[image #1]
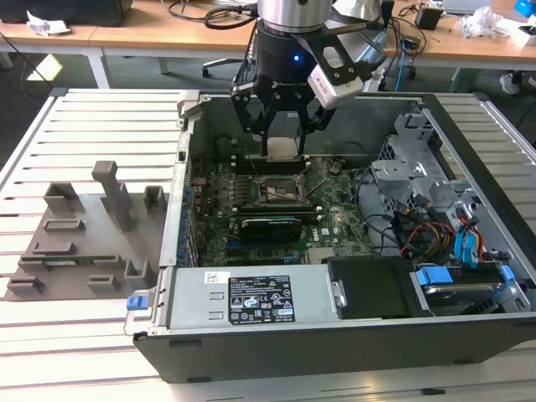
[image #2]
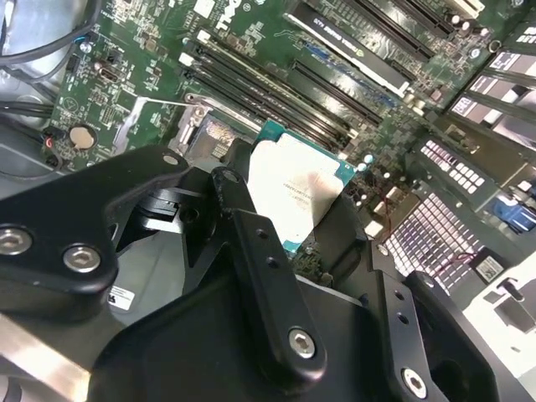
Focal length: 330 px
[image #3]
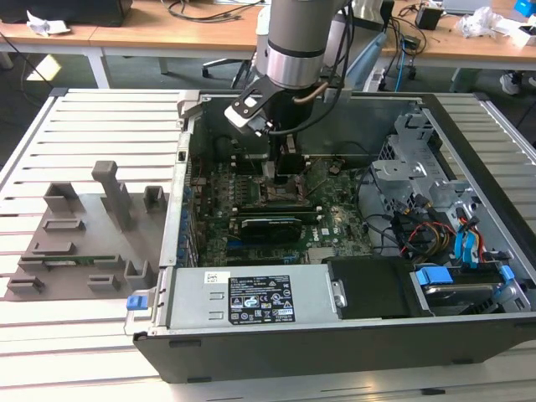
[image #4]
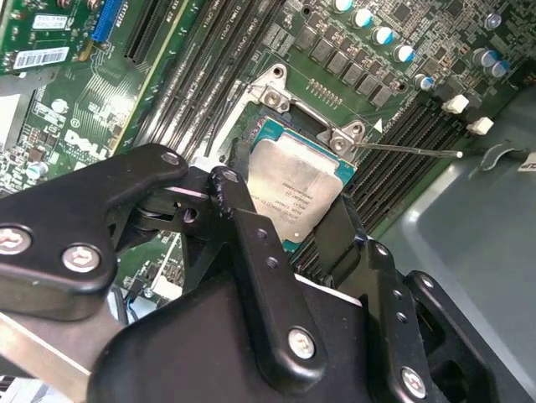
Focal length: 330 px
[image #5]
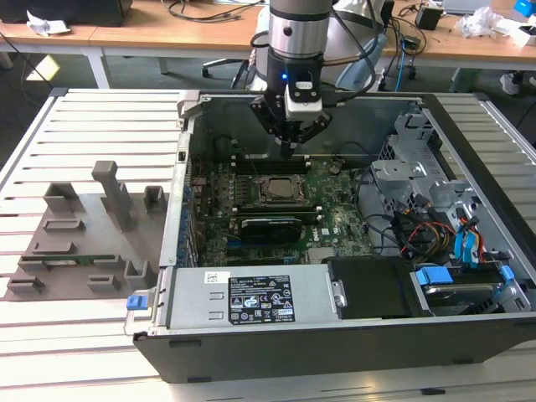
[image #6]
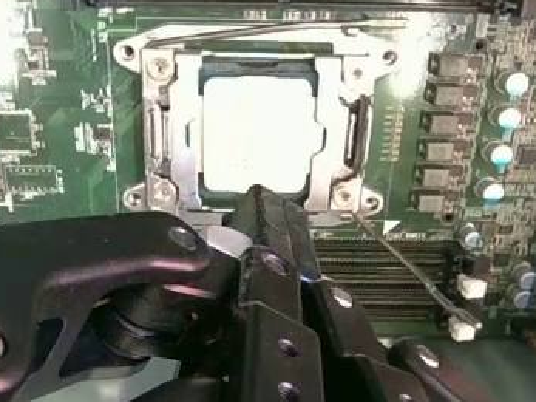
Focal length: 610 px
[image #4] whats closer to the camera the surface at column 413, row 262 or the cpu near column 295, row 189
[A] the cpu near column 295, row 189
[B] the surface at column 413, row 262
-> [A] the cpu near column 295, row 189
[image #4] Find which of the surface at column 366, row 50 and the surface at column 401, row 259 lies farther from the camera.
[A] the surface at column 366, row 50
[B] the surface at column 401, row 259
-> [B] the surface at column 401, row 259
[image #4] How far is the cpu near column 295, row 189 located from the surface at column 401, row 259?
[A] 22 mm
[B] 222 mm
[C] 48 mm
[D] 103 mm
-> [D] 103 mm
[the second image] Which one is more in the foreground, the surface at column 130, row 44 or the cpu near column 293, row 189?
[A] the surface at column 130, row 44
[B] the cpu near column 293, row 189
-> [B] the cpu near column 293, row 189
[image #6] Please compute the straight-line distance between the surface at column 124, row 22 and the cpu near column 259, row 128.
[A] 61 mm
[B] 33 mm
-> [A] 61 mm
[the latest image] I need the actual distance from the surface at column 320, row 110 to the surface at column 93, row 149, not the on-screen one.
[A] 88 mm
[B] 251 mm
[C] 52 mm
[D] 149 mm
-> [A] 88 mm
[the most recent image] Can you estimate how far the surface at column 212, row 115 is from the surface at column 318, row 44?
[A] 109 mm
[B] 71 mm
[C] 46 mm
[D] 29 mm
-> [C] 46 mm
